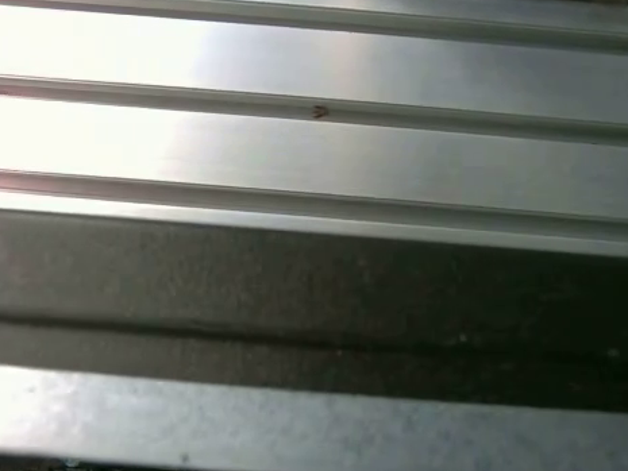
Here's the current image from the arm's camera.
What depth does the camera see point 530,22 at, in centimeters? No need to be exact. Roughly 23cm from the viewpoint.
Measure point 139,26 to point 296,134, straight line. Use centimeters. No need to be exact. Best guess: 8cm.
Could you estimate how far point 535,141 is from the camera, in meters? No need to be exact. Roughly 0.22m from the viewpoint.
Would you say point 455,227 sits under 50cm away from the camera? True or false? true
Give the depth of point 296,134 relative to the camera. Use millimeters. About 226mm.
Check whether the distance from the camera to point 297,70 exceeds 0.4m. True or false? false
